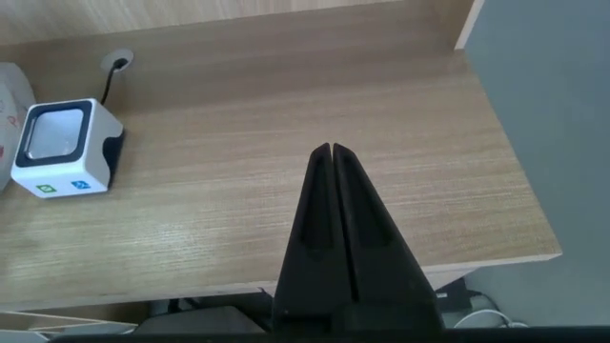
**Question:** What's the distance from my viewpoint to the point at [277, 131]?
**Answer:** 43.4cm

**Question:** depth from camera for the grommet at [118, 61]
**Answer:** 51.7cm

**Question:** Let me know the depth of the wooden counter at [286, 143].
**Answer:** 42.4cm

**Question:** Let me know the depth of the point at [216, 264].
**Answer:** 35.4cm

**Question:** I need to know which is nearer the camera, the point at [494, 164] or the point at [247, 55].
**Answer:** the point at [494, 164]

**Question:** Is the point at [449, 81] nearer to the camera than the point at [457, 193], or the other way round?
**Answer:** the point at [457, 193]

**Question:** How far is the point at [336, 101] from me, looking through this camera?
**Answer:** 45.3cm

